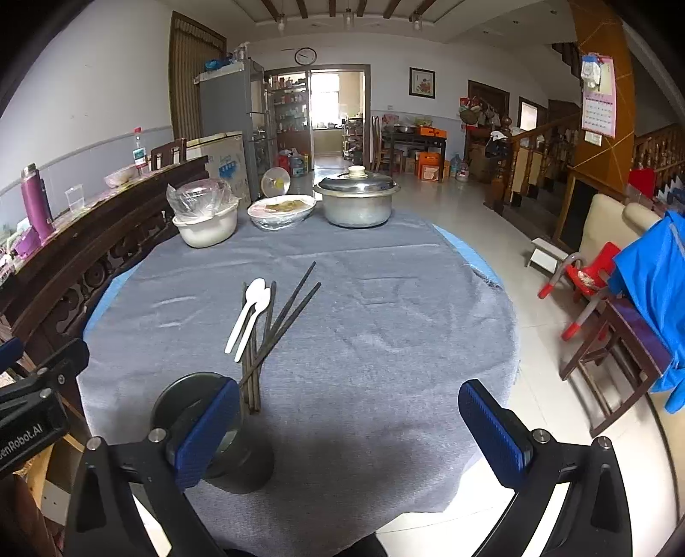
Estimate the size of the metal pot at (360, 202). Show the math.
Actual size ≈ 16.7 cm
Edges: (322, 202), (391, 198)
Size in the image = sqrt((391 - 322)^2 + (202 - 198)^2) = 69 px
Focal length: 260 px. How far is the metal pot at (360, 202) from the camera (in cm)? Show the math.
Depth = focal length * actual size / size in the image = 260 * 16.7 / 69 = 62.9 cm
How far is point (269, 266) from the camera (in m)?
0.496
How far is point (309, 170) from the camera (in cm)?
415.1
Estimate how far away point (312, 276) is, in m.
0.465
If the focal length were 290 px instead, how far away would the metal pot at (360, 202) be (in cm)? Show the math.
Depth = focal length * actual size / size in the image = 290 * 16.7 / 69 = 70.2 cm
